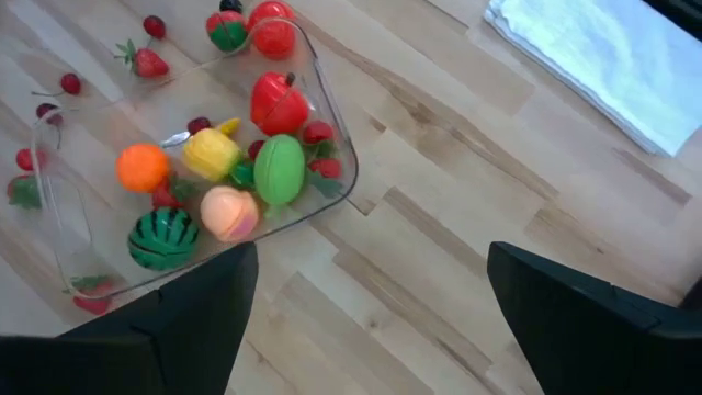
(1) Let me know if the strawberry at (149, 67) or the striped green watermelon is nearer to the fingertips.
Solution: the striped green watermelon
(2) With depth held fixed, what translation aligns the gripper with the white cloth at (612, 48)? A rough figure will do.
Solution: 260 mm to the right / 71 mm up
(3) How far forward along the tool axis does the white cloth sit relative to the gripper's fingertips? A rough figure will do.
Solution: 299 mm
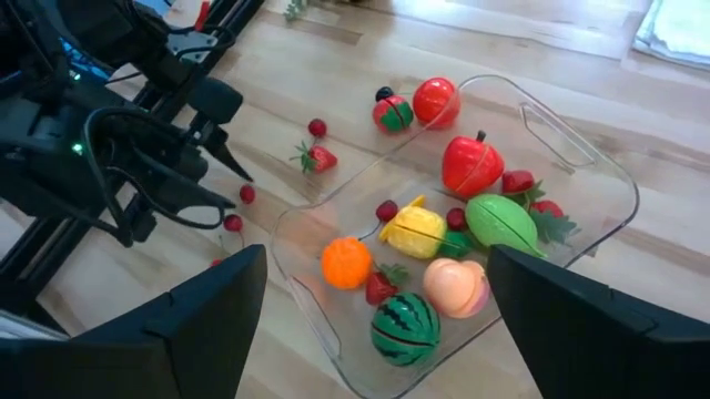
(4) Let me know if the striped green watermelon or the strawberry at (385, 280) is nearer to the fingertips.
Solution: the striped green watermelon
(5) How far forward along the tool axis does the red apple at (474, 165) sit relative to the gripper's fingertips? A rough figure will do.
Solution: 241 mm
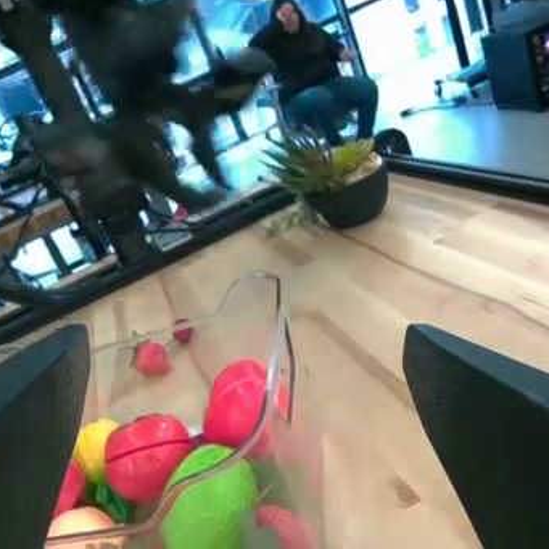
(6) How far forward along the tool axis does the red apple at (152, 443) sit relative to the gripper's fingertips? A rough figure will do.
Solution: 157 mm
